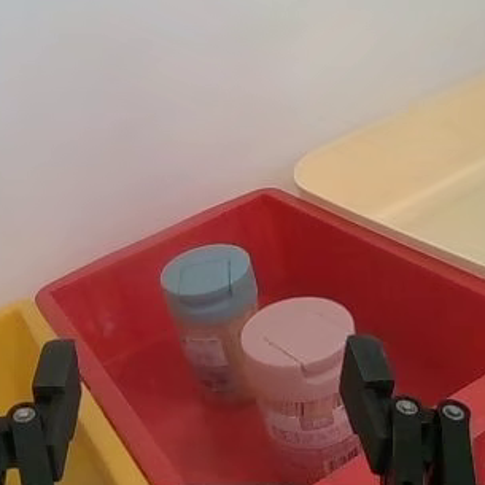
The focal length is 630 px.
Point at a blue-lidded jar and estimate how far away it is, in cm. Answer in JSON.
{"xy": [210, 287], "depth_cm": 33.9}
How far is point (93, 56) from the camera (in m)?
0.42
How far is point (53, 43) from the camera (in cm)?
40.1
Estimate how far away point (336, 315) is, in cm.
28.8
